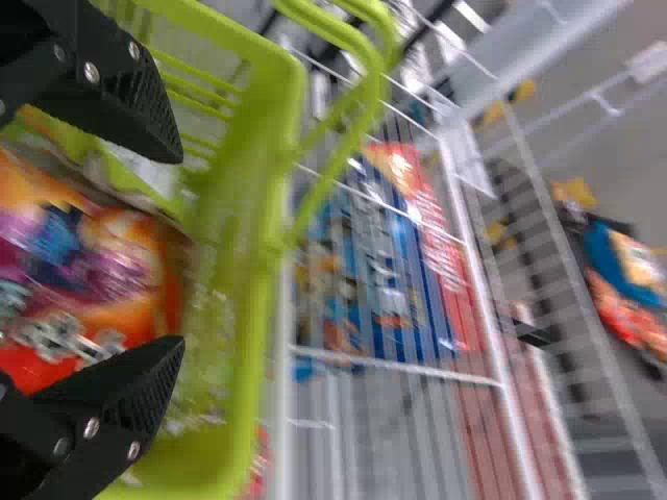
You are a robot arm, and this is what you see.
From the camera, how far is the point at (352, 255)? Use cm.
45.1 cm
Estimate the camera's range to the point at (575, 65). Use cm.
173.8 cm
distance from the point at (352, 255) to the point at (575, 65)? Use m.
1.812 m
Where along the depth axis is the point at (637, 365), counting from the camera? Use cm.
118.4 cm
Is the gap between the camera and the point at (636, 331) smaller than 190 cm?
yes
